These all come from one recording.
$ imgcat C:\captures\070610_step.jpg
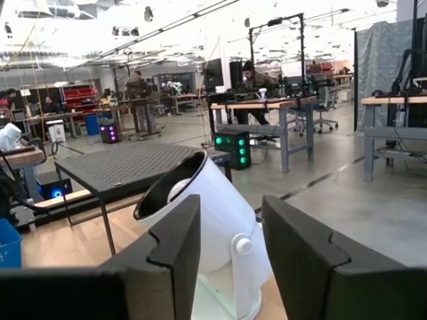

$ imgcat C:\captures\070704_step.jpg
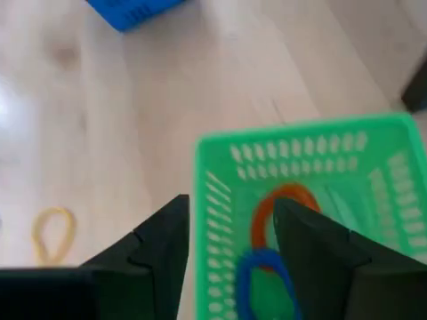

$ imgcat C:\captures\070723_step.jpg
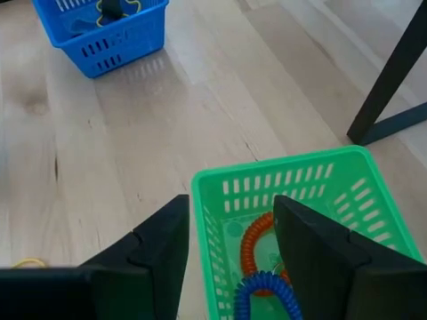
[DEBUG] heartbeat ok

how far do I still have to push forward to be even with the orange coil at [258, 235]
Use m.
0.078

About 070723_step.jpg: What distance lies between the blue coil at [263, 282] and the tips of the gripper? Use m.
0.089

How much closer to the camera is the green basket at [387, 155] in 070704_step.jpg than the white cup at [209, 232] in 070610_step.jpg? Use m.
0.133

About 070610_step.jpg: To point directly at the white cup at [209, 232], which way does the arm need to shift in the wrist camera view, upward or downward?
down

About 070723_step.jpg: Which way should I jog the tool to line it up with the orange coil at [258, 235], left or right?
right

